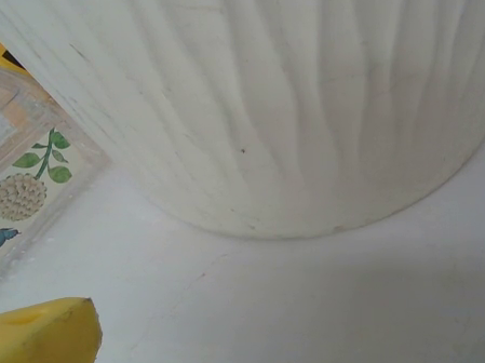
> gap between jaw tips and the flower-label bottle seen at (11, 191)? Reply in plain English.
Roughly 6.2 in.
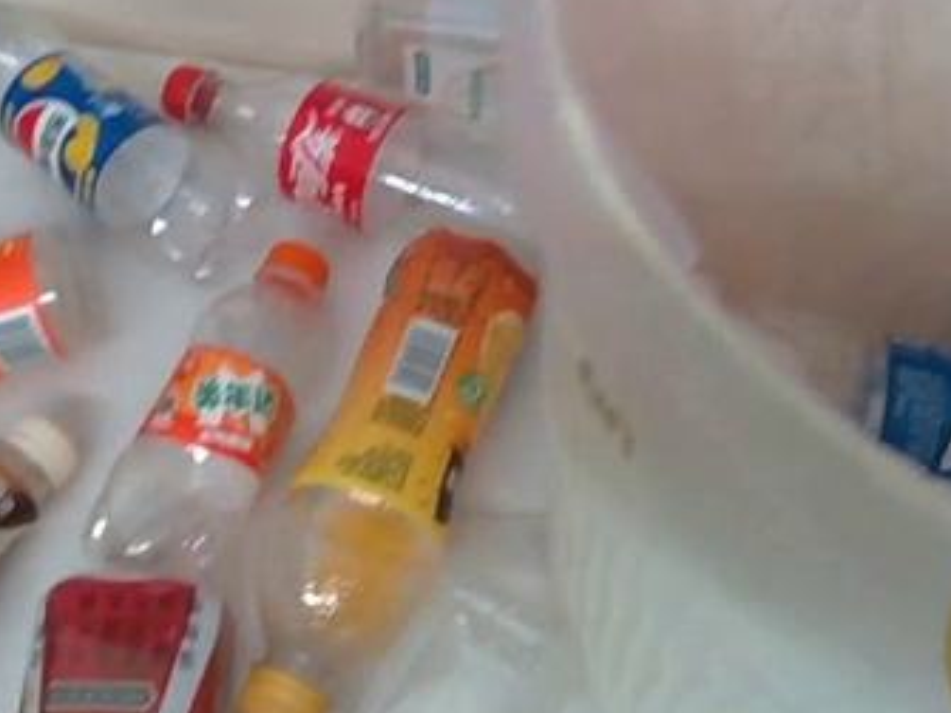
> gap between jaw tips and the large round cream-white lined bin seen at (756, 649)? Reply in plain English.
Roughly 6.4 in.
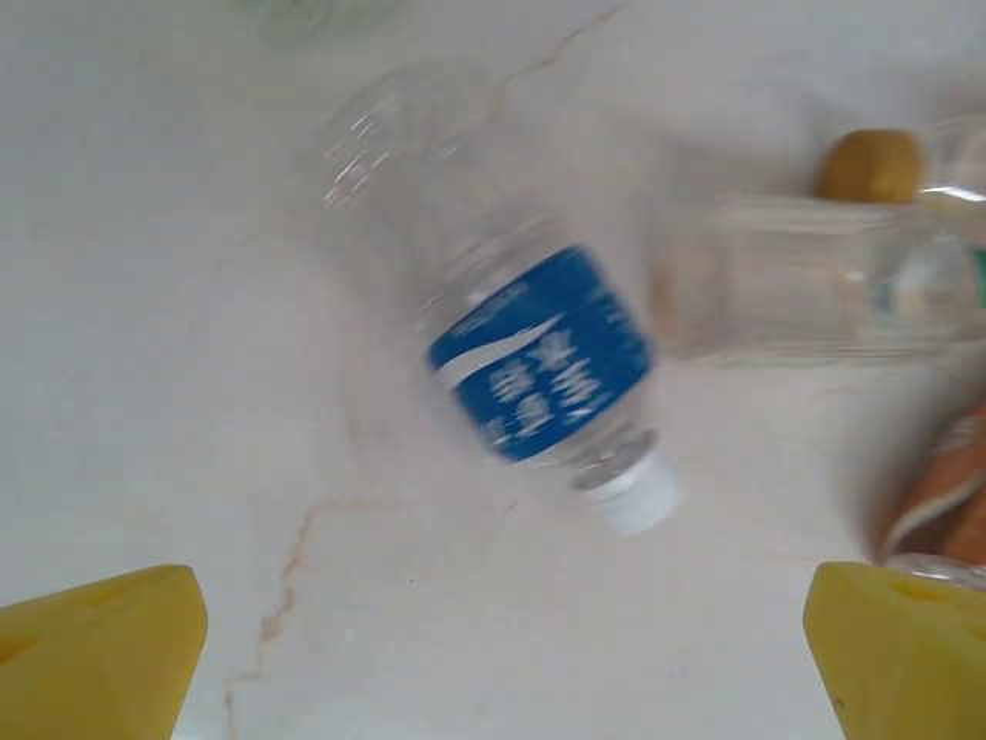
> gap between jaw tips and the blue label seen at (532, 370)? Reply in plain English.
Roughly 3.5 in.
